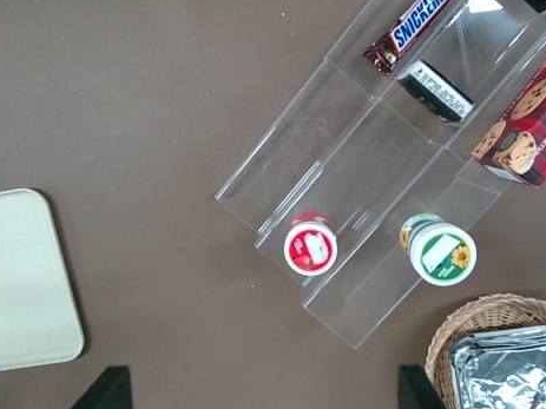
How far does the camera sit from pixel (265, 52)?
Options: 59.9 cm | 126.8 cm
59.9 cm
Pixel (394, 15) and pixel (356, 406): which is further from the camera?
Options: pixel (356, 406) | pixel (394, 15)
pixel (356, 406)
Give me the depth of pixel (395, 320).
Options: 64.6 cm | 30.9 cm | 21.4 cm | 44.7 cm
64.6 cm
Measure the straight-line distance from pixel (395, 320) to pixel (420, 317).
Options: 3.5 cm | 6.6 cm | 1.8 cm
3.5 cm
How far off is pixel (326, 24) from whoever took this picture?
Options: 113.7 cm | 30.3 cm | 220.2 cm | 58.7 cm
58.7 cm
